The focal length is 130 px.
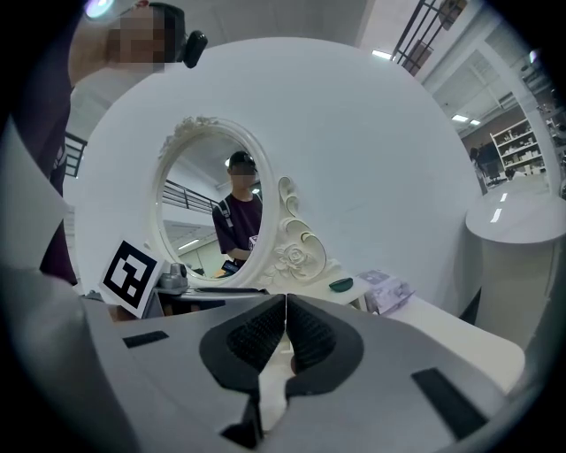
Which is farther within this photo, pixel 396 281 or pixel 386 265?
pixel 386 265

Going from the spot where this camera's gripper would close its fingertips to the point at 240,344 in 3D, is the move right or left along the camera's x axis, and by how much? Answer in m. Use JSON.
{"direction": "left", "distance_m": 0.017}

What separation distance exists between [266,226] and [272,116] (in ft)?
1.37

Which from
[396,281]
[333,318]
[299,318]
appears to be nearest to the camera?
[333,318]

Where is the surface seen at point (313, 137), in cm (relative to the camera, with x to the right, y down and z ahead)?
(9.6, -32.3, 41.2)

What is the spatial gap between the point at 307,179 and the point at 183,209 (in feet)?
14.15

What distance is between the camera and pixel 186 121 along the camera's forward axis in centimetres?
38.1

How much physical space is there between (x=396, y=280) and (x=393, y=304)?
6.1 cm

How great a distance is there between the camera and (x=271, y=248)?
1.225 feet

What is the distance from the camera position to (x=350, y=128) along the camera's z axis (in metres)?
0.42

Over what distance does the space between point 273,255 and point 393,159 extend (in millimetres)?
589

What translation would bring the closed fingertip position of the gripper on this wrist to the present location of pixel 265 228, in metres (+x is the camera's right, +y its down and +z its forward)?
(-0.051, -0.055, 0.268)

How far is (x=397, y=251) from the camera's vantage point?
15.71 inches

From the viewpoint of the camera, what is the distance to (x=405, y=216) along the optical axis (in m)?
0.41

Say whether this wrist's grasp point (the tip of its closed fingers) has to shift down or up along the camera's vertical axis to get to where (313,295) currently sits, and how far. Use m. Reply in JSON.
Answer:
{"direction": "down", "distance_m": 0.109}

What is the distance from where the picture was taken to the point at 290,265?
36.6 cm

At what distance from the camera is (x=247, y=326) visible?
62mm

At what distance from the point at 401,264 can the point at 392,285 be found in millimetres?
235

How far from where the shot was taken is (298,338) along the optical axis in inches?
3.36

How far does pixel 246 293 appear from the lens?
16.2cm

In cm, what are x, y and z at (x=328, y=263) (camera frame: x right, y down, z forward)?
(12.3, 9.8, 37.4)

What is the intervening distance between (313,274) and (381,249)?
25.7 centimetres

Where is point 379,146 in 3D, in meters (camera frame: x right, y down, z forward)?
(0.374, -0.332, 0.420)

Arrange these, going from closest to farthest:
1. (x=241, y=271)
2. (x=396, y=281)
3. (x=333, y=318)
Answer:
(x=333, y=318) → (x=396, y=281) → (x=241, y=271)

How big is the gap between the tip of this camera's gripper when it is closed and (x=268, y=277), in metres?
0.29

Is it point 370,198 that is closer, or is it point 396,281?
point 396,281

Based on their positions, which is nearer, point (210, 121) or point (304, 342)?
point (304, 342)
